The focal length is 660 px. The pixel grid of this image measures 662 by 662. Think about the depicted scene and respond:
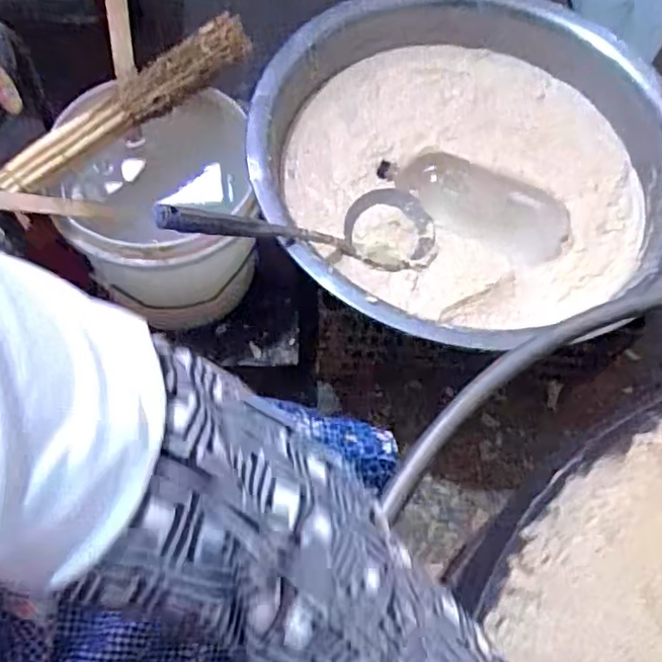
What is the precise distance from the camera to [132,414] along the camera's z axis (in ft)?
0.67

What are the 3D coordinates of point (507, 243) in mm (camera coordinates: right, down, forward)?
(220, -109, 831)

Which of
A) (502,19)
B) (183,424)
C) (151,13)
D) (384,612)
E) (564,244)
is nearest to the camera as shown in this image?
(183,424)

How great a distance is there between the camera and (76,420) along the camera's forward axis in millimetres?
196

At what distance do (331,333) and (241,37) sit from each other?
0.40 metres

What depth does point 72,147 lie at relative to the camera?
2.442 ft

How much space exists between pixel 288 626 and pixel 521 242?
2.211 ft

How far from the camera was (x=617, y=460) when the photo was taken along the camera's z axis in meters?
0.48

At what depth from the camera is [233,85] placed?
0.81m

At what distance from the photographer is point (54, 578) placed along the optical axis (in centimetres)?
21.2

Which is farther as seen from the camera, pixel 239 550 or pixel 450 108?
pixel 450 108

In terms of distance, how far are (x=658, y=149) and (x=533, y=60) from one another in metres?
0.21

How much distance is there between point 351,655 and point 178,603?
0.07m

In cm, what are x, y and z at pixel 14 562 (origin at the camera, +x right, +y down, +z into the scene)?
(-10.1, 7.4, 20.7)

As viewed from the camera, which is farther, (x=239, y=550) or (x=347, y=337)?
(x=347, y=337)

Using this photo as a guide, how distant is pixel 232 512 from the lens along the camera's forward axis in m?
0.22

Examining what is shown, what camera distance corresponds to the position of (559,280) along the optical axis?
2.658 feet

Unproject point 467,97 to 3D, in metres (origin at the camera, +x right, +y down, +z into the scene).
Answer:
(0.181, -0.312, 0.894)

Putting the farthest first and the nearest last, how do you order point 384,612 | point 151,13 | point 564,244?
1. point 151,13
2. point 564,244
3. point 384,612

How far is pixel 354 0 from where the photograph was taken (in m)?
0.88

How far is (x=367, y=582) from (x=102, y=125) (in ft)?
2.14

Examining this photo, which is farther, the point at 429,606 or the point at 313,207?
the point at 313,207

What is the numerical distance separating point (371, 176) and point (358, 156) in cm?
3.7
